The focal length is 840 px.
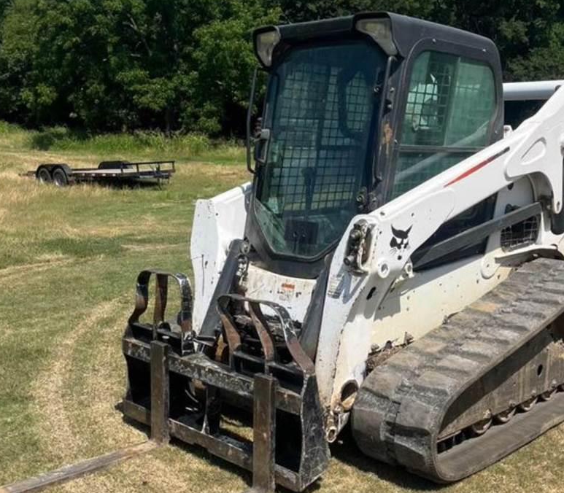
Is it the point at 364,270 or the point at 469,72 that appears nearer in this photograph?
the point at 364,270

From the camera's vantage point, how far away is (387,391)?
4.30 metres

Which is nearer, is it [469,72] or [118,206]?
[469,72]

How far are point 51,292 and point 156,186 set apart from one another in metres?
12.4

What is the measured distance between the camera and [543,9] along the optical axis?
44.2 m

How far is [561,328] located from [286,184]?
210cm

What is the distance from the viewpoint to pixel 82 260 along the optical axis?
1155 cm

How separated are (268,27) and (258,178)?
0.94m

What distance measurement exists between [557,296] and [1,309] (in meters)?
5.69

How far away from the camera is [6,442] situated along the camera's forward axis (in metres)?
5.03

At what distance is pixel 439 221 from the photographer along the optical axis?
4.63 meters

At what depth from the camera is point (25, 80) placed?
49.9 m

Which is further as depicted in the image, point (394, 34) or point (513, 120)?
point (513, 120)

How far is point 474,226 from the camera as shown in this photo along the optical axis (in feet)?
17.4

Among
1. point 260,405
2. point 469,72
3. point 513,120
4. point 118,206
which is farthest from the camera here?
point 118,206

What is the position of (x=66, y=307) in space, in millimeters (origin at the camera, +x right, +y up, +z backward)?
(-2194, -622, -8586)

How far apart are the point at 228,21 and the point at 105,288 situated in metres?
32.3

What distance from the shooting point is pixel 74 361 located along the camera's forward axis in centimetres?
672

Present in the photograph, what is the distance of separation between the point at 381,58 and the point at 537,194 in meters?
1.73

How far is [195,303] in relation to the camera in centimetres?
533

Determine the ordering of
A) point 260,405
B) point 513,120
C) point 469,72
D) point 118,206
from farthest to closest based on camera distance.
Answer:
point 118,206
point 513,120
point 469,72
point 260,405

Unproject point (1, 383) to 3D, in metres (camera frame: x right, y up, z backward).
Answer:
(-2.06, -1.00, -6.18)

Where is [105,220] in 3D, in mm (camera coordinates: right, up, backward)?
(-3278, 480, -15643)
